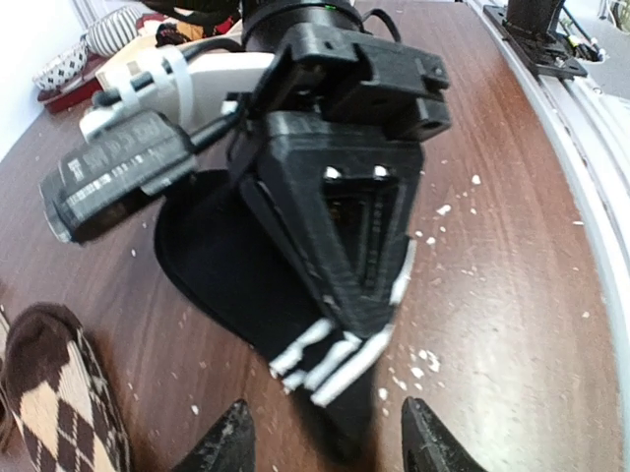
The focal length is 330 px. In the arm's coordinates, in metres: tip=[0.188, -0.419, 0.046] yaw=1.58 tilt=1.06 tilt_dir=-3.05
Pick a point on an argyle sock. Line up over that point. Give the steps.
Argyle sock: at (60, 398)
Spot straight below the gripper: (340, 422)
Gap right in the picture ≈ -0.149 m
Gap up in the picture ≈ -0.008 m (as if seen from straight overhead; perspective puts the point's pixel above the landing spot)
Picture right, in the arm's axes = (cos(yaw), sin(yaw)) = (cos(1.58), sin(1.58)) = (-0.009, 1.000)
Picture up, in the arm's axes = (-sin(yaw), cos(yaw)) = (-1.000, -0.009)
Move = gap right · picture right + gap up · picture up = -0.149 · (-0.009, 1.000) + (-0.008) · (-1.000, -0.009) = (0.009, -0.149) m
Goal = tip + move = (0.188, -0.419) + (0.009, -0.149) = (0.197, -0.568) m
Length of the move = √(0.009² + (-0.149)²) = 0.149 m
Already lined up (within 0.02 m)? 0.149 ≥ 0.02, so no
